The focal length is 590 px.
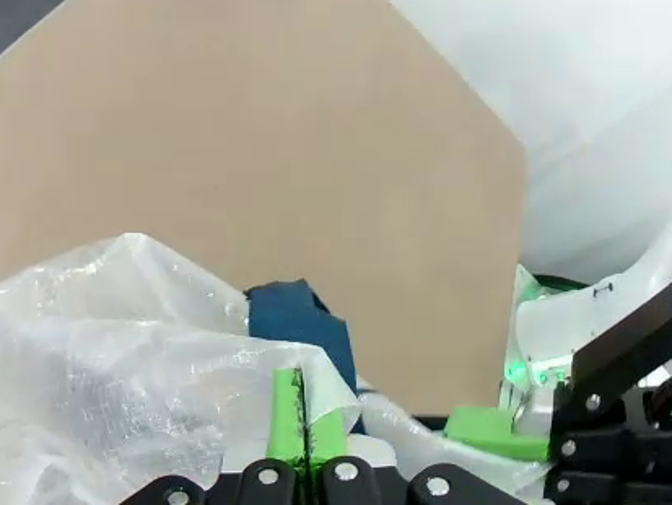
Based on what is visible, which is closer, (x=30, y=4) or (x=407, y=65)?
(x=407, y=65)

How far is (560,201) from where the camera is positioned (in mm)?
1534

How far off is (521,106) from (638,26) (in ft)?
1.155

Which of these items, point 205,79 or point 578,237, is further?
point 578,237

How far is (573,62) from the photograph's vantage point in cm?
122.7

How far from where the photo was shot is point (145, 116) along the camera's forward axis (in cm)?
45.0

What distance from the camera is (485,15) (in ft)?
3.953

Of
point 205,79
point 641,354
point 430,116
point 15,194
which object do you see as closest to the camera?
point 641,354

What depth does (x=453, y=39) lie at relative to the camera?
1.269 meters

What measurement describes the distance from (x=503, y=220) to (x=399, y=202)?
8.34 inches

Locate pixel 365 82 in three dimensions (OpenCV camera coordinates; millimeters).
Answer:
(34, -199, 666)

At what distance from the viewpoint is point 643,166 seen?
4.527 feet

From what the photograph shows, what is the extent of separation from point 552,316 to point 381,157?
1.593ft

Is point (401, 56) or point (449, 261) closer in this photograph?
point (449, 261)

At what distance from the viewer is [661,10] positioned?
106.4cm

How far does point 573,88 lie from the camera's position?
1.276m

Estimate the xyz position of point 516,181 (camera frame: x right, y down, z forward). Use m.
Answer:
(0.269, -0.106, 0.843)

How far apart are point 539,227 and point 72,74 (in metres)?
1.446

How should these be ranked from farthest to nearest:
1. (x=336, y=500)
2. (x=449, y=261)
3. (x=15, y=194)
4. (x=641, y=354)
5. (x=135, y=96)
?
(x=449, y=261), (x=135, y=96), (x=15, y=194), (x=641, y=354), (x=336, y=500)

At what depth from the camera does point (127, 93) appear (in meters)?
0.445

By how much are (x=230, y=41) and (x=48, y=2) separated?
1.197 meters

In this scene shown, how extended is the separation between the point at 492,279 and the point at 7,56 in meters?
0.572

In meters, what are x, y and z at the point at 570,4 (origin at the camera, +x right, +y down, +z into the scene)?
(0.504, -0.539, 1.126)
